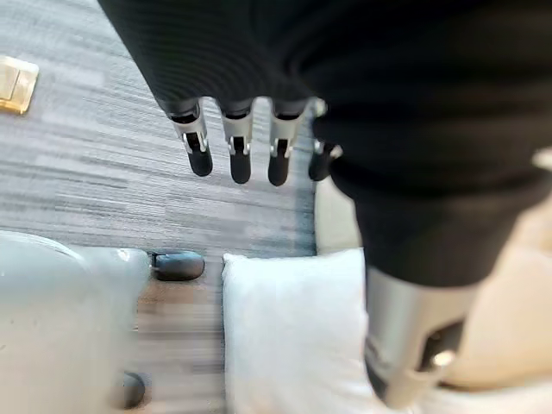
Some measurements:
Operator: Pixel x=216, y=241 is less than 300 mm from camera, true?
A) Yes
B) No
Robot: B
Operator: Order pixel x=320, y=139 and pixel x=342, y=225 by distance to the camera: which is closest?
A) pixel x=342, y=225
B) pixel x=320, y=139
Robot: B
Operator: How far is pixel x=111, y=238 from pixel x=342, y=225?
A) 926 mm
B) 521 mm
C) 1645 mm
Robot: B
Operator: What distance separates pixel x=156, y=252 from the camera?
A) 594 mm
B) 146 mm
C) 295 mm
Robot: A
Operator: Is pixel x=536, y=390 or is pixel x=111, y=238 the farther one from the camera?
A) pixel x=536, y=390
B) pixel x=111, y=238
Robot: B
